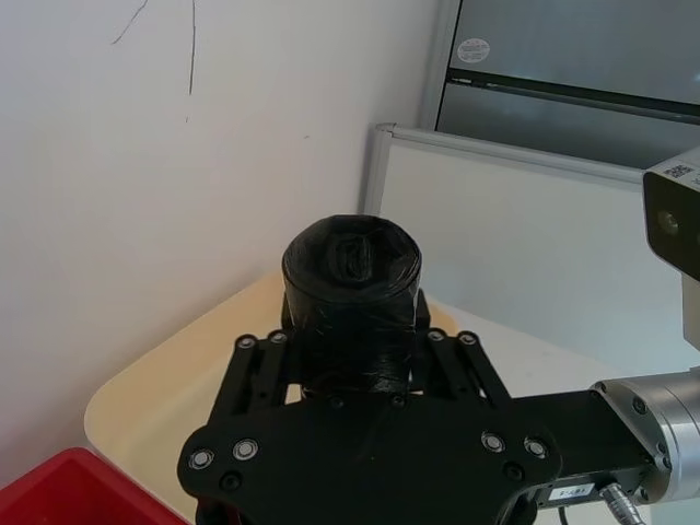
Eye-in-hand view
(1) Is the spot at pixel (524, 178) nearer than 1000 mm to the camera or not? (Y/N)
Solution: Y
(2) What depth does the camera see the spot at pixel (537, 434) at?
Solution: 107 mm
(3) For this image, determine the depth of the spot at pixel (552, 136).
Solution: 1000 mm
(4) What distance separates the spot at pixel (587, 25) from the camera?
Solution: 910 mm
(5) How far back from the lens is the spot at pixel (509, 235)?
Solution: 759 mm
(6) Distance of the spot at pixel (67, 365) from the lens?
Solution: 366 mm
